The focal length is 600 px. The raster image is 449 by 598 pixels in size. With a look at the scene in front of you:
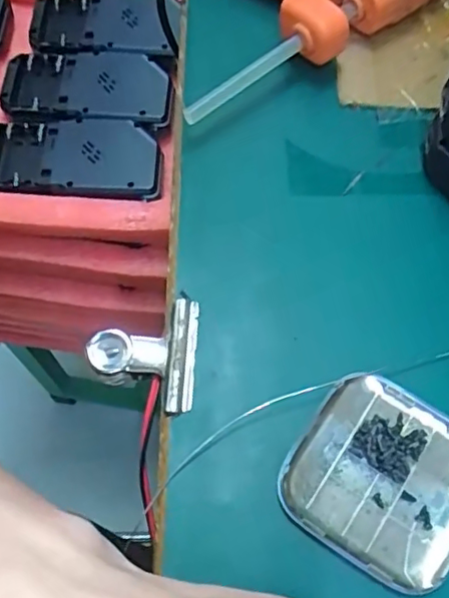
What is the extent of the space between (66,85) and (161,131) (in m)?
0.07

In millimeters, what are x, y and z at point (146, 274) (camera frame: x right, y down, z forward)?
(-53, -16, 421)

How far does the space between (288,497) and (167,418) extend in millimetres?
58

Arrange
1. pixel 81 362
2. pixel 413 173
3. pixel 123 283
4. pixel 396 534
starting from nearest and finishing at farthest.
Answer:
pixel 396 534, pixel 413 173, pixel 123 283, pixel 81 362

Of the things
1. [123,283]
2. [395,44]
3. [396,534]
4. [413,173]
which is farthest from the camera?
[123,283]

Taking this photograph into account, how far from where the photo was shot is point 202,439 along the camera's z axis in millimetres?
241

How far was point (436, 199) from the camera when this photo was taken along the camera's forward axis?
289mm

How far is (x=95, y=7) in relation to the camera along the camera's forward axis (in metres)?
0.47

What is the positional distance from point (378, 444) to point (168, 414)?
0.283ft

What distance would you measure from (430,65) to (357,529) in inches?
9.56

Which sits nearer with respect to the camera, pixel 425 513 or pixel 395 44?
pixel 425 513

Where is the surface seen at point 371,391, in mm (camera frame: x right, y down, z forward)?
(61, 38, 243)

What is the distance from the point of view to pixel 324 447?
237 mm

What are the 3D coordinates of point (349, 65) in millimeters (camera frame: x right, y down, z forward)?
(66, -121, 323)

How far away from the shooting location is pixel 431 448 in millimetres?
239

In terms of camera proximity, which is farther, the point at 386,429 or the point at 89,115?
the point at 89,115

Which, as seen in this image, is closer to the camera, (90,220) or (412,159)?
(412,159)

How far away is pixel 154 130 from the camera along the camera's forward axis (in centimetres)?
42.7

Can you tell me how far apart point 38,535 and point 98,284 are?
0.27m

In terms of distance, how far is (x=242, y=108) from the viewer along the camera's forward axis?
30.9cm

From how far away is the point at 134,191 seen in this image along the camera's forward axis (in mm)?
395

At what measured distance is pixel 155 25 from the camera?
0.45 meters

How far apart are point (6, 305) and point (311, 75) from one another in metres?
0.29
